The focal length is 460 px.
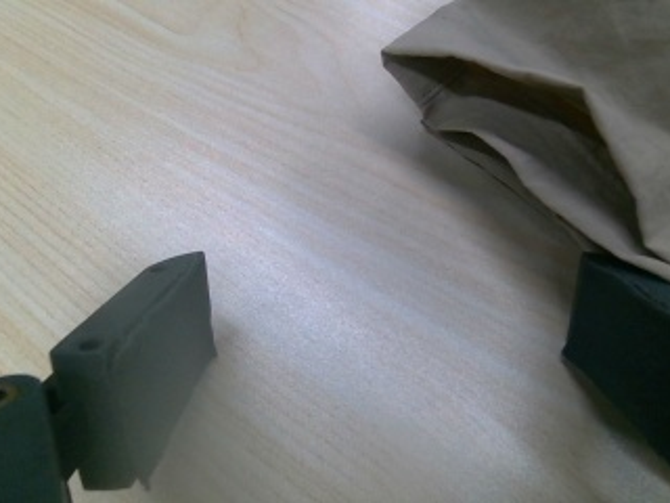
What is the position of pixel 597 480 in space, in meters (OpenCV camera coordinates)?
(0.053, 0.046, 0.089)

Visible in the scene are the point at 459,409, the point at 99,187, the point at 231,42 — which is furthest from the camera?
the point at 231,42

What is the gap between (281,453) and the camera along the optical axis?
9.4 cm

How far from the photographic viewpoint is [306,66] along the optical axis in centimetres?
14.7

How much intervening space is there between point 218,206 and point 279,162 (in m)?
0.02

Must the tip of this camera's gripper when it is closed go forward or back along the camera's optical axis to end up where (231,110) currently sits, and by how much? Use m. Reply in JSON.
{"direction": "forward", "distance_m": 0.027}

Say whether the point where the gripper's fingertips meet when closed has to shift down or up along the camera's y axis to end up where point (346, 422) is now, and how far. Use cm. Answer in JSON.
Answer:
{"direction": "down", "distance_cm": 3.0}

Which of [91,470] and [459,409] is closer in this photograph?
[91,470]

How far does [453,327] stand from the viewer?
0.343 feet

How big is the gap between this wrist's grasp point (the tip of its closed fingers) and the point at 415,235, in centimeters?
1.4

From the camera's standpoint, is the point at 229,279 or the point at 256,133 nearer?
the point at 229,279

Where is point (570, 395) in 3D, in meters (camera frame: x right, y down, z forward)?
(0.051, 0.031, 0.097)

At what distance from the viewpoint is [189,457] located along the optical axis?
94 mm

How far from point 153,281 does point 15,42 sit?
133mm

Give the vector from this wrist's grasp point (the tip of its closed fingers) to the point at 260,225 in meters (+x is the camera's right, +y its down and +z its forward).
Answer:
(-0.032, -0.013, 0.007)

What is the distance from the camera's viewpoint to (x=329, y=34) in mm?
154

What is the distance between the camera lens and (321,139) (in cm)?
13.2

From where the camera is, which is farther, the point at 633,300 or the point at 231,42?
the point at 231,42

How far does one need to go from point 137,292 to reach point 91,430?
0.85 inches

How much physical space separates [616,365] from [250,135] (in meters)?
0.11

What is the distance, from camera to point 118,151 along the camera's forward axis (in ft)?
0.43

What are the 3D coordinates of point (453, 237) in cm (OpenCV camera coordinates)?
(3.0, -0.4, 11.6)

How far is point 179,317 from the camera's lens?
0.253ft

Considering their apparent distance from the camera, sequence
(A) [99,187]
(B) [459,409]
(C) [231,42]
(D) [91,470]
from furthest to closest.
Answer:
(C) [231,42] → (A) [99,187] → (B) [459,409] → (D) [91,470]

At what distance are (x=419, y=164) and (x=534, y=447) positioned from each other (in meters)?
0.08

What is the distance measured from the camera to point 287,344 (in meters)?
0.10

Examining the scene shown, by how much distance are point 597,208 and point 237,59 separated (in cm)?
11.7
